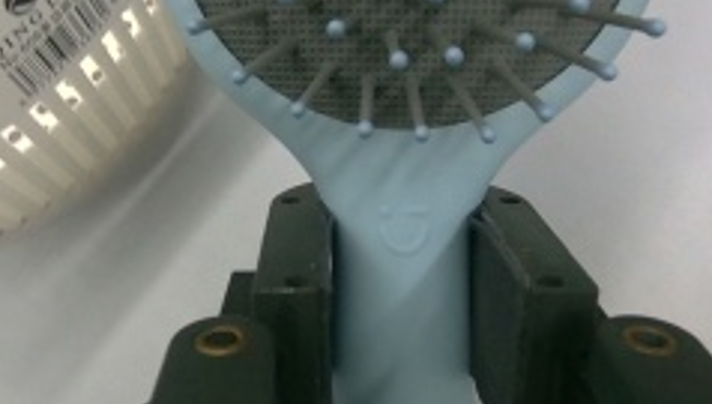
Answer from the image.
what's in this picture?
a black gripper is holding a light blue hairbrush over a white surface, with part of a cream slatted item with a barcode label at the upper left.

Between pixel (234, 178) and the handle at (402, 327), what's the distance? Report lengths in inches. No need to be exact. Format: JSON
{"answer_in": 4}

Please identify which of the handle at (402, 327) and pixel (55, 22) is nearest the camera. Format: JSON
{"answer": "handle at (402, 327)"}

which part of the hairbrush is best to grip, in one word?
handle

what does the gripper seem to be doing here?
grasping a hairbrush

